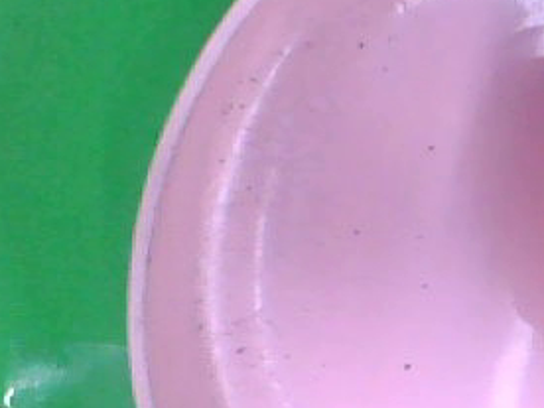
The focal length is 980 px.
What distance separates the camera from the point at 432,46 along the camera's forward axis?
0.200 m

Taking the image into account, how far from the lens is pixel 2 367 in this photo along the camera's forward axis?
21.2cm

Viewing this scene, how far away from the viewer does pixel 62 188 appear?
0.204m

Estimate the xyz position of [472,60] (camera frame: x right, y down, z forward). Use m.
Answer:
(0.041, -0.030, 0.201)

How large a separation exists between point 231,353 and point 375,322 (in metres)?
0.032

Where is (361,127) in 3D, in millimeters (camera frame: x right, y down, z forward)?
(19, -16, 203)

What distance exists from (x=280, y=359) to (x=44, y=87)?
0.246 feet

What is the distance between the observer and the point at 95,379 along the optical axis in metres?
0.214

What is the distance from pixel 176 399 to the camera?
0.203 metres

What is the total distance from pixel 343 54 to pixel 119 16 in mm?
45

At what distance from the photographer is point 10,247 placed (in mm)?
206

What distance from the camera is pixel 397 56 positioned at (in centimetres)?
20.0

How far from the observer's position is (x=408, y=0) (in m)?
0.196

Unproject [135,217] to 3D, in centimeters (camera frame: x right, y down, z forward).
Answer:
(-2.8, 0.3, 20.8)

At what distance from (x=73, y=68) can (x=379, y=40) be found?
0.061 meters

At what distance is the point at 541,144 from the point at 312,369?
7.0 cm

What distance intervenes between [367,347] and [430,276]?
0.021 meters

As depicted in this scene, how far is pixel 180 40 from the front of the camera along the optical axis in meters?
0.200
